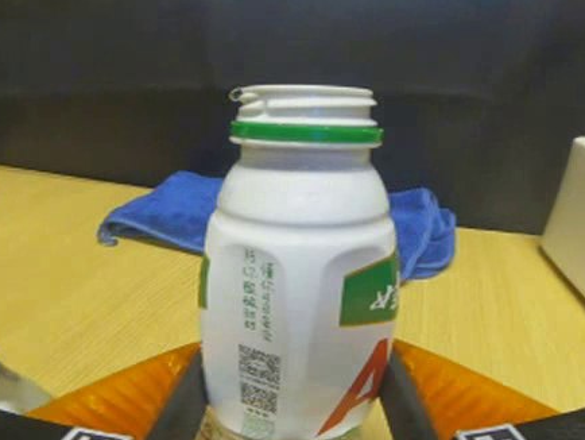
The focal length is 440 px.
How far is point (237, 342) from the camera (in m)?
0.114
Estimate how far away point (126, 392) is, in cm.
10.7
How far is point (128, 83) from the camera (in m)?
0.512
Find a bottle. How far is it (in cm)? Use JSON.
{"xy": [302, 263], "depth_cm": 10.2}
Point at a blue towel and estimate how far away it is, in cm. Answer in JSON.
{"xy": [170, 212], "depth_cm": 42.7}
